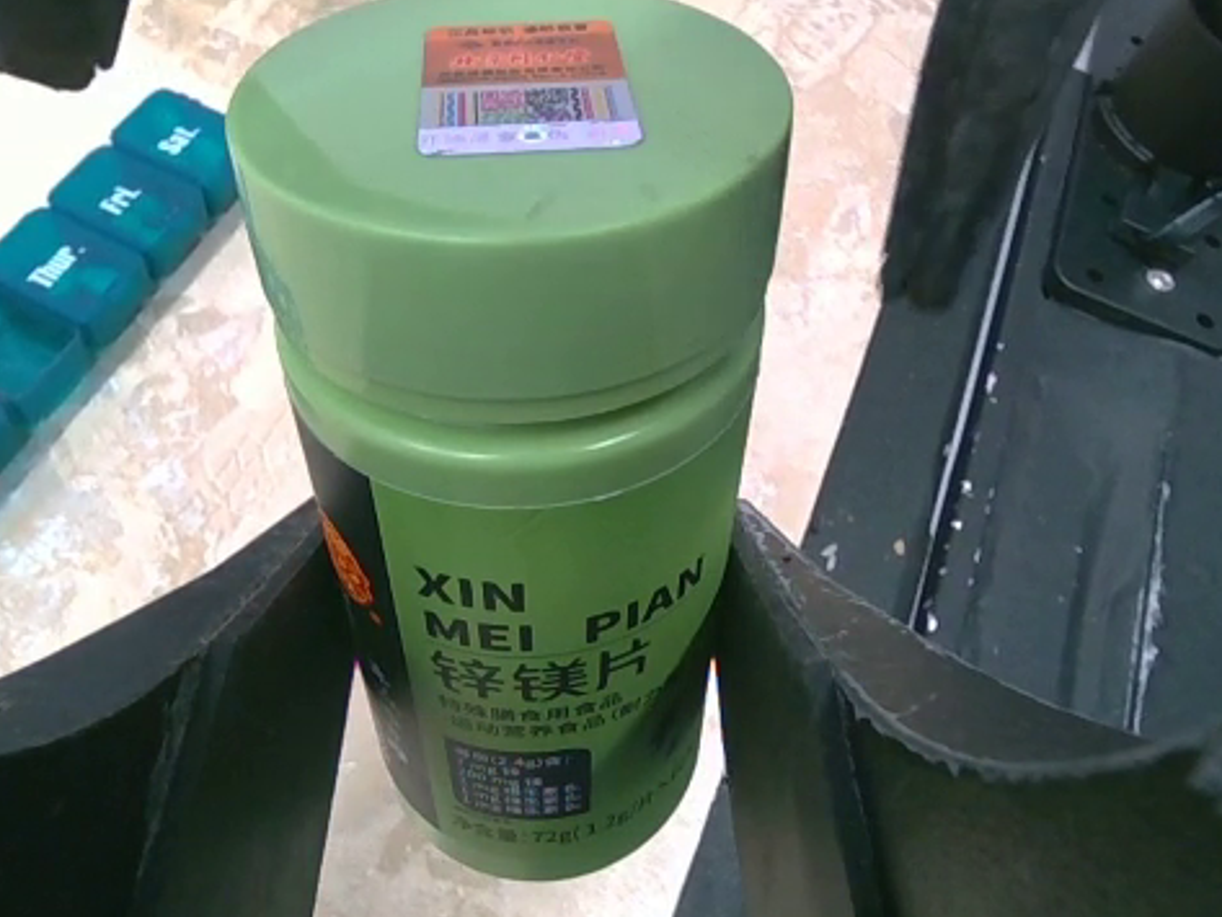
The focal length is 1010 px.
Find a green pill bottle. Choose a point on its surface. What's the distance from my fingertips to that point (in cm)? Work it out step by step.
Where the fingertips would meet: at (536, 520), depth: about 14.8 cm
Green pill bottle: at (510, 184), depth: about 7.7 cm
Forward = object depth - fingertip depth = 7.7 - 14.8 = -7.1 cm
Right of the fingertips: about 0.2 cm
Down from the fingertips: about -3.7 cm
Total distance = sqrt(forward^2 + right^2 + down^2) = sqrt((-7.1)^2 + 0.2^2 + (-3.7)^2) = 8.0 cm
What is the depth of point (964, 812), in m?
0.051
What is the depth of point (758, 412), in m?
0.322
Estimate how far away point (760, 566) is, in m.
0.114
